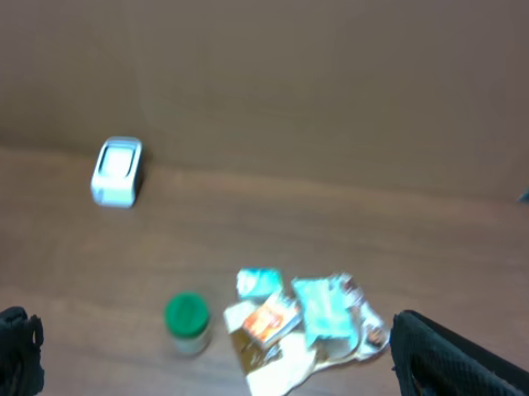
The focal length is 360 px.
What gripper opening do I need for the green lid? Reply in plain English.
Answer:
6.3 cm wide.
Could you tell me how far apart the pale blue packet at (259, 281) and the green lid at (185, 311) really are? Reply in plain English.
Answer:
Best guess: 15.1 cm.
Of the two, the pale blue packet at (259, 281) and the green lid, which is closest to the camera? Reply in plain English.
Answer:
The green lid is nearer the lens.
